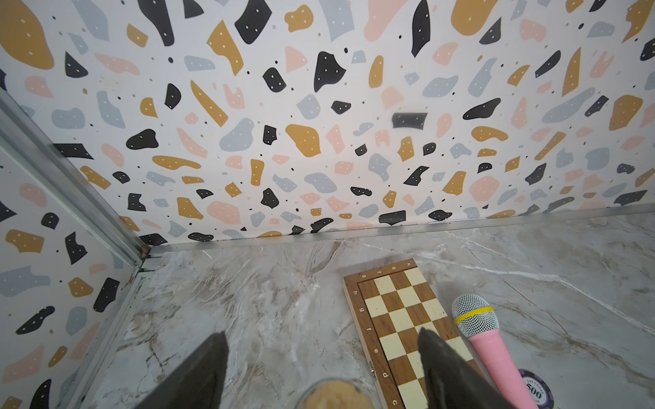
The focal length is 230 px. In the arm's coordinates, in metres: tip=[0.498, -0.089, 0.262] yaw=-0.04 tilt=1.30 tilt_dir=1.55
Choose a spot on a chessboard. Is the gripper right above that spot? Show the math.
Chessboard: pixel (394, 305)
Spot straight below the gripper: below the image
Error right in the image: about 0.090 m
Error up in the image: about 0.121 m
Image right, in the arm's axes = (cos(yaw), sin(yaw)) = (cos(-0.04), sin(-0.04)) = (0.999, -0.040)
Image up, in the arm's axes = (-sin(yaw), cos(yaw)) = (0.040, 0.999)
Move = error right * image right + error up * image up = 0.090 * (0.999, -0.040) + 0.121 * (0.040, 0.999) = (0.095, 0.117) m
Target = tip + move = (0.498, -0.089) + (0.095, 0.117) = (0.593, 0.028) m
Distance to move = sqrt(0.095^2 + 0.117^2) = 0.151 m
Lined up (within 0.02 m)? 0.151 >= 0.02, so no
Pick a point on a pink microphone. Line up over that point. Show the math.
Pink microphone: pixel (476, 320)
Spot straight below the gripper: below the image
Error right in the image: about 0.185 m
Error up in the image: about 0.093 m
Image right, in the arm's axes = (cos(yaw), sin(yaw)) = (cos(-0.04), sin(-0.04)) = (0.999, -0.040)
Image up, in the arm's axes = (-sin(yaw), cos(yaw)) = (0.040, 0.999)
Move = error right * image right + error up * image up = 0.185 * (0.999, -0.040) + 0.093 * (0.040, 0.999) = (0.189, 0.086) m
Target = tip + move = (0.498, -0.089) + (0.189, 0.086) = (0.687, -0.003) m
Distance to move = sqrt(0.189^2 + 0.086^2) = 0.208 m
Lined up before moving (within 0.02 m)? 0.208 >= 0.02, so no
